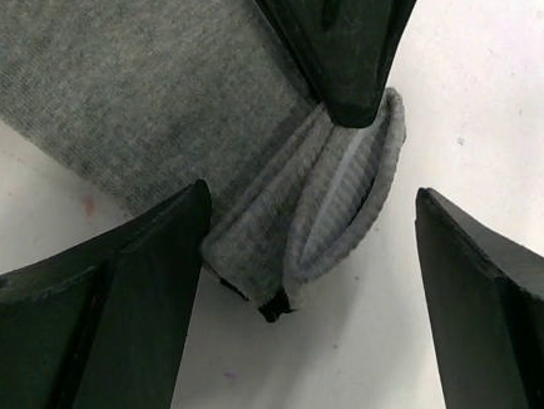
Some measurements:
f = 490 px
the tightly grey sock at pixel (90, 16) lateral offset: Left 6.9cm.
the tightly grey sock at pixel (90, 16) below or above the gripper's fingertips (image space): Above.
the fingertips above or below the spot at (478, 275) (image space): Above.
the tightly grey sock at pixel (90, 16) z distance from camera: 15.2cm.
